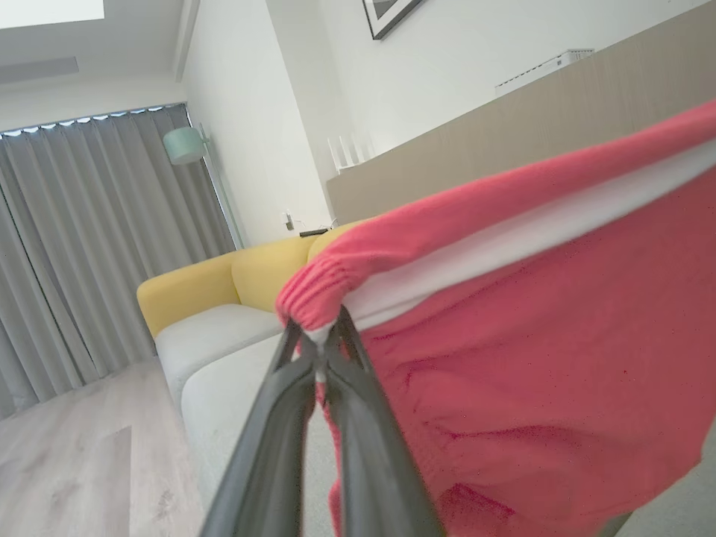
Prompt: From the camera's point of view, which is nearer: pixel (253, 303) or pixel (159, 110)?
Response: pixel (253, 303)

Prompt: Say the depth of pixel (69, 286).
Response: 2.60 m

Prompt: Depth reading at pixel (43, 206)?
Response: 2.53 m

